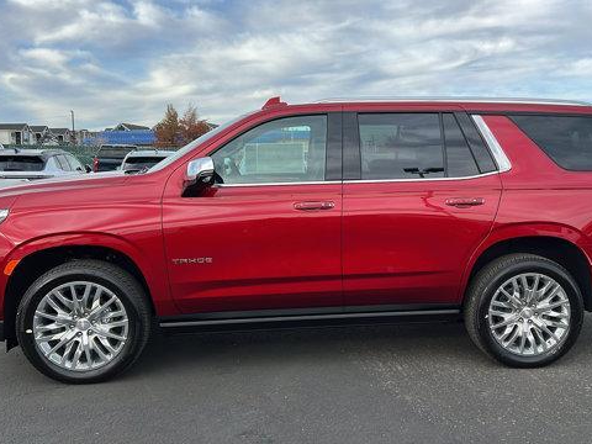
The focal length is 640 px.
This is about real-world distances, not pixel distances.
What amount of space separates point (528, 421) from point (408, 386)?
0.81m

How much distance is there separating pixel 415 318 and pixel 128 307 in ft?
6.37

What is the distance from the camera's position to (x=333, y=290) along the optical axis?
4.29 metres

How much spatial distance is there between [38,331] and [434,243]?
2.66 metres

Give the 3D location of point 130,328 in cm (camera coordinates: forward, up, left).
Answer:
(424, -70, 109)

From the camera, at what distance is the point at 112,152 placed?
67.3 ft

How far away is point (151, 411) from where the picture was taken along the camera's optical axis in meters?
3.84

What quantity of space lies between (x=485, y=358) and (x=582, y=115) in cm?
193

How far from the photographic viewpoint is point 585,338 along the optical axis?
5.12 m

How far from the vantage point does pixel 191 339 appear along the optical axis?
5299mm

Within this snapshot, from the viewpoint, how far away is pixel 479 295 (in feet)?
14.3

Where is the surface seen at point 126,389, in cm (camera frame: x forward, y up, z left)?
(421, -109, 110)

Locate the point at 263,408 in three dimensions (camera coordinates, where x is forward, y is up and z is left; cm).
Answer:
(384, -112, 20)

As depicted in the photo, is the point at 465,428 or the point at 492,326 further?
the point at 492,326

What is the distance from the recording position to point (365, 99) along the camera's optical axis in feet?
15.1

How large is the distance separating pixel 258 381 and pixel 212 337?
114 cm

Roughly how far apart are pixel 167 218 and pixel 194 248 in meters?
0.26

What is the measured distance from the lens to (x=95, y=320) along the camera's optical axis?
13.9 feet

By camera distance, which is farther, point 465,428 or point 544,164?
point 544,164

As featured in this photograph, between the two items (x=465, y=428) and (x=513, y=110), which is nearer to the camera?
(x=465, y=428)

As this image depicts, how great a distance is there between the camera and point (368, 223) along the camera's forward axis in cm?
422
